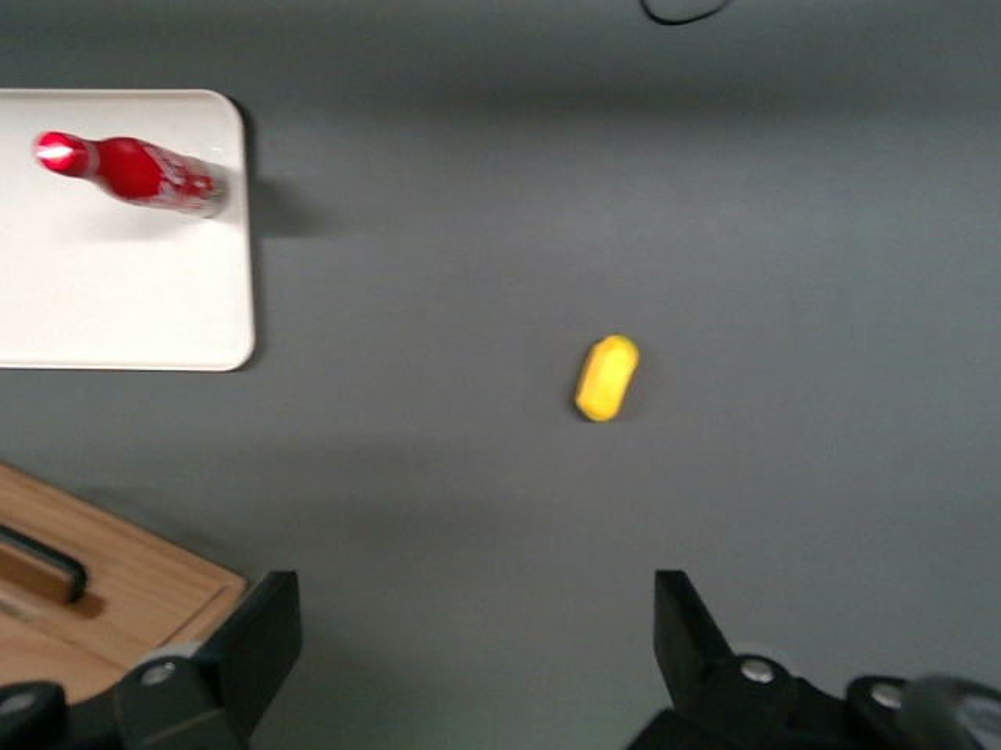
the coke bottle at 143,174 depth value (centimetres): 46.2
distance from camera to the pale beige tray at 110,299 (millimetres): 603
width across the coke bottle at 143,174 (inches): 2.0
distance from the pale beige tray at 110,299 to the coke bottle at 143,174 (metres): 0.200
